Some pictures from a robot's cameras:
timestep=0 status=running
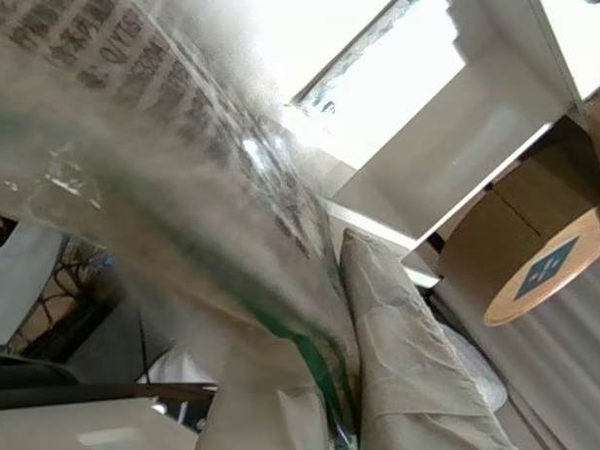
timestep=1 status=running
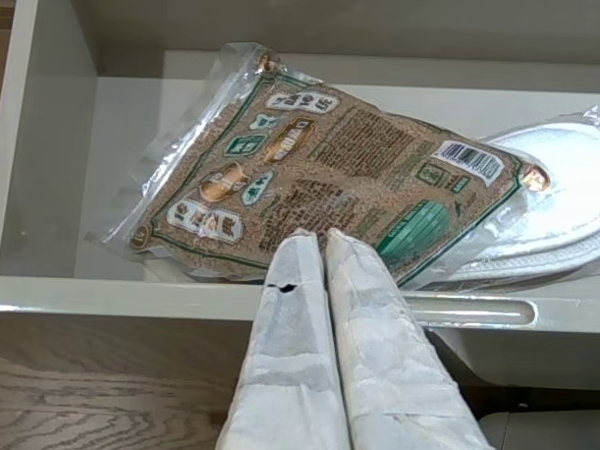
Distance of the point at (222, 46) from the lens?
24.5 inches.
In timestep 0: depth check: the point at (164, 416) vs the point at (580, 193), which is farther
The point at (580, 193).
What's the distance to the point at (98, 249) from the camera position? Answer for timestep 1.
21.9 inches.
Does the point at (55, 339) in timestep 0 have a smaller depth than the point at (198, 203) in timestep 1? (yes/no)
No.
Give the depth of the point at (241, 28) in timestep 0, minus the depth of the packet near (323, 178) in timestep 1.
7.4 inches.
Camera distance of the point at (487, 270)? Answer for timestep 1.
21.3 inches.
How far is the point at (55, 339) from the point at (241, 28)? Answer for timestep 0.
42.9 inches.
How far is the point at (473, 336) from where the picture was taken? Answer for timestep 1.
13.3 inches.
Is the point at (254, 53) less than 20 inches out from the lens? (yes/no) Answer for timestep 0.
No.
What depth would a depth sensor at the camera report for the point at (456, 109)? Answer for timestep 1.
24.6 inches.
